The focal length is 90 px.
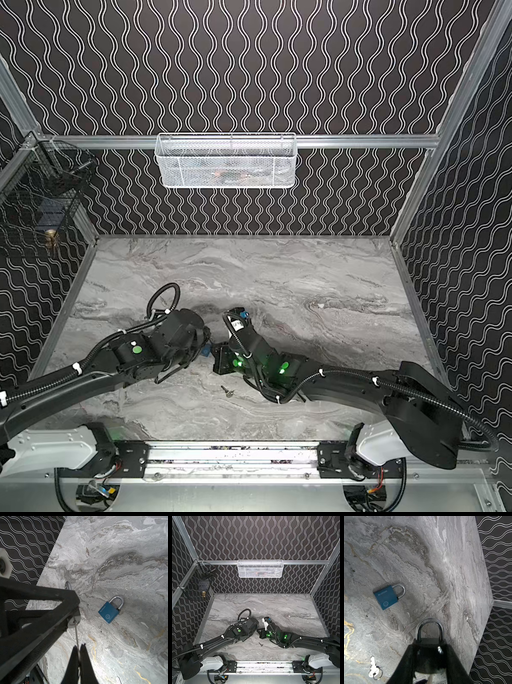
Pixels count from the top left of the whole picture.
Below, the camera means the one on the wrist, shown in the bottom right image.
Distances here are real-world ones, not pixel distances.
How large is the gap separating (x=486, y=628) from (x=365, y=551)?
0.82 metres

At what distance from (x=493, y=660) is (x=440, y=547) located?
0.68 meters

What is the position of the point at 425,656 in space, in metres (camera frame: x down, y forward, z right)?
(0.045, 0.084, -0.002)

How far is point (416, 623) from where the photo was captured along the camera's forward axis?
0.27 m

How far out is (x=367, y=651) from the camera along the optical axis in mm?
197

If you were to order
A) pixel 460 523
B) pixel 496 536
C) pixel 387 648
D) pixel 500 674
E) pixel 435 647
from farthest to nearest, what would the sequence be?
pixel 500 674 > pixel 496 536 > pixel 460 523 > pixel 387 648 > pixel 435 647

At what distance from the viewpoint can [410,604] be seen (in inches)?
9.56

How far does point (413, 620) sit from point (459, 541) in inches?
12.13

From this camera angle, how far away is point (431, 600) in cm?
28.7

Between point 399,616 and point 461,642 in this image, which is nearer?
point 399,616

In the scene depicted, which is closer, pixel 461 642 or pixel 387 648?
pixel 387 648

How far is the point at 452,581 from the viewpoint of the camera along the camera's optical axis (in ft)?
1.12

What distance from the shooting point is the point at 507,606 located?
693mm

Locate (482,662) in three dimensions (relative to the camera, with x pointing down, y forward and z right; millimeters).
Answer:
(368, 603, 348)

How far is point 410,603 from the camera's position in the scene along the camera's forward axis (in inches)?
9.57

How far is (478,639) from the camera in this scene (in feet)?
1.96

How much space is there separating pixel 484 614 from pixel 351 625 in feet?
2.23

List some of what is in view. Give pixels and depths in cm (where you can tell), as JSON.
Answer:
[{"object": "blue padlock", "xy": [387, 596], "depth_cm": 19.0}, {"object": "dark padlock", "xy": [429, 658], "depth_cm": 8.5}, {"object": "ring", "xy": [379, 674]}]
